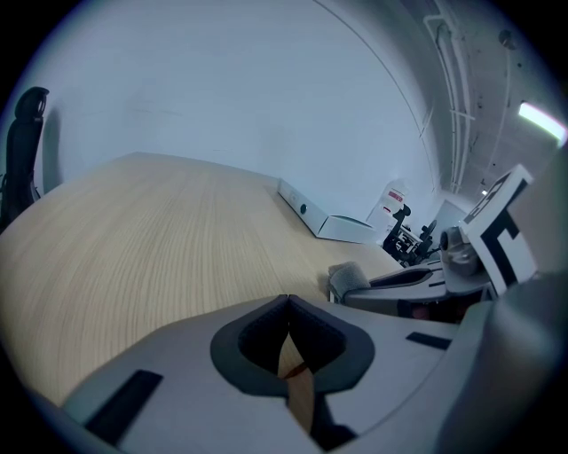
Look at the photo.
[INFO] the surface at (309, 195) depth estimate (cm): 37.8
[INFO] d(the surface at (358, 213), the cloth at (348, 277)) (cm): 162.0
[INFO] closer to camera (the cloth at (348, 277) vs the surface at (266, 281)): cloth at (348, 277)
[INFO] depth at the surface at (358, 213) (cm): 151.6
